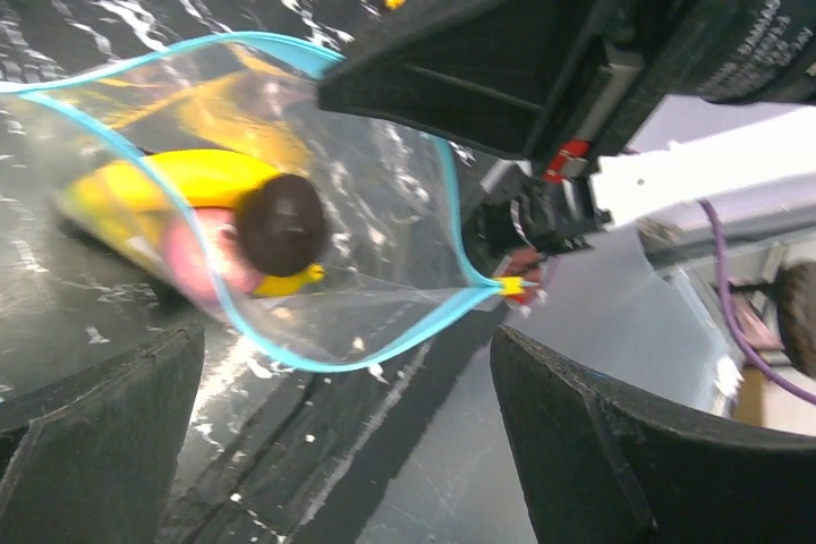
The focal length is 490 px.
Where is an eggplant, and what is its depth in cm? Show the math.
Position in the image: (280, 221)
Edge pixels: (260, 185), (302, 270)
Size in the image = sqrt((302 - 260)**2 + (270 - 185)**2) = 95 px
Real size ~ 6.2 cm
Depth = focal length * real size / size in the image = 490 * 6.2 / 95 = 32.0 cm
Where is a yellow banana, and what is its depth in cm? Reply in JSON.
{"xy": [187, 180], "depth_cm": 31.4}
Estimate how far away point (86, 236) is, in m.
0.365
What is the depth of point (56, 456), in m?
0.076
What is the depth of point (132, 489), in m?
0.102
